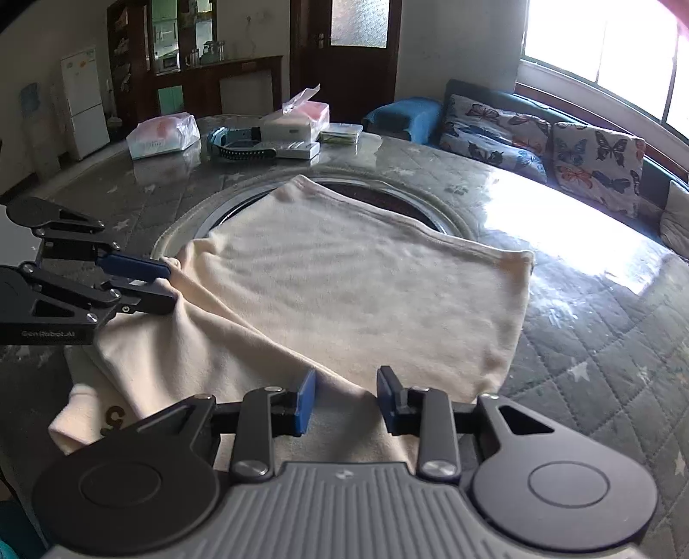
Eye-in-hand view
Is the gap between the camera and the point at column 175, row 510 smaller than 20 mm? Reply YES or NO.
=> NO
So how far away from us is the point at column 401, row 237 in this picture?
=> about 297 mm
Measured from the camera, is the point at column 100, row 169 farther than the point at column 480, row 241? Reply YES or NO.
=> YES
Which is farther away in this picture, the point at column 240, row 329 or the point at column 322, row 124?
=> the point at column 322, row 124
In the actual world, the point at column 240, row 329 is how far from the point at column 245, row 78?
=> about 2704 mm
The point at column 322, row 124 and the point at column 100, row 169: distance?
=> about 460 mm
